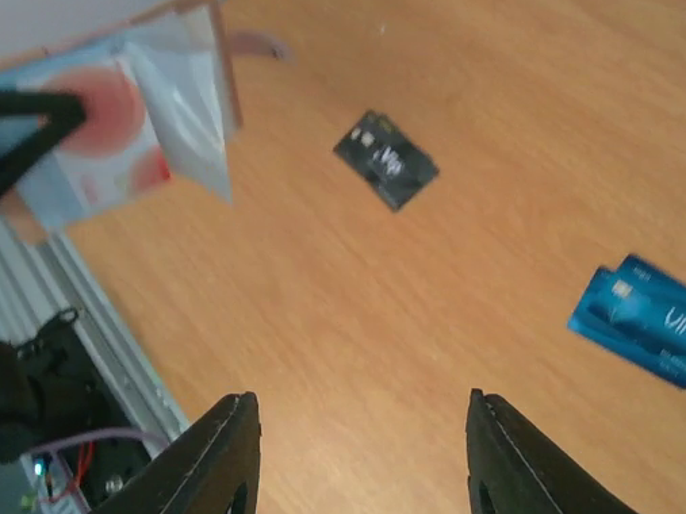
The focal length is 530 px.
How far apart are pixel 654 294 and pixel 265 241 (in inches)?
12.75

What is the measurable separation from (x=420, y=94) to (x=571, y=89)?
0.129m

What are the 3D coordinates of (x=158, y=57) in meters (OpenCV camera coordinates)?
(-0.097, -0.106, 0.279)

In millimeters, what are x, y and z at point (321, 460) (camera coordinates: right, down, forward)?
(-17, 163, 434)

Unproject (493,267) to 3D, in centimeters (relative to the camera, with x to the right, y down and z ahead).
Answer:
(11.8, 0.8, 41.6)

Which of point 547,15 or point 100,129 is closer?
point 100,129

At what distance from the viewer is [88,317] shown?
1.857 feet

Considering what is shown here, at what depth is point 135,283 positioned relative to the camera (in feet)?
1.810

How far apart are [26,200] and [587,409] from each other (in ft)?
1.240

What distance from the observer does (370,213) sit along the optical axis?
1.535ft

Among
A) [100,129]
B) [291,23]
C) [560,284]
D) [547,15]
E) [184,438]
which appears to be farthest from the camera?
[291,23]

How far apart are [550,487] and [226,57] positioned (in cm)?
29.3

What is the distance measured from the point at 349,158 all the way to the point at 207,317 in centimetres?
20.0

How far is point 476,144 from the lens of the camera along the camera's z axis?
0.444m

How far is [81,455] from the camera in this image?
510 millimetres

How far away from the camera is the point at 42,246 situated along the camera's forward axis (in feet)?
2.025

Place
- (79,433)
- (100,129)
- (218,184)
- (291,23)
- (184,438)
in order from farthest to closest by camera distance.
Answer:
(291,23)
(79,433)
(218,184)
(100,129)
(184,438)

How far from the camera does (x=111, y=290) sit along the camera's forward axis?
1.847 ft

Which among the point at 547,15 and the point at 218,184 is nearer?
the point at 218,184

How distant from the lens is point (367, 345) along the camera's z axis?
1.448 ft

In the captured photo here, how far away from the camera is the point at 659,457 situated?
0.346 meters

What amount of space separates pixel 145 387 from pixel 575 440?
0.381 metres

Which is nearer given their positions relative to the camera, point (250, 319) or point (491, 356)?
point (491, 356)
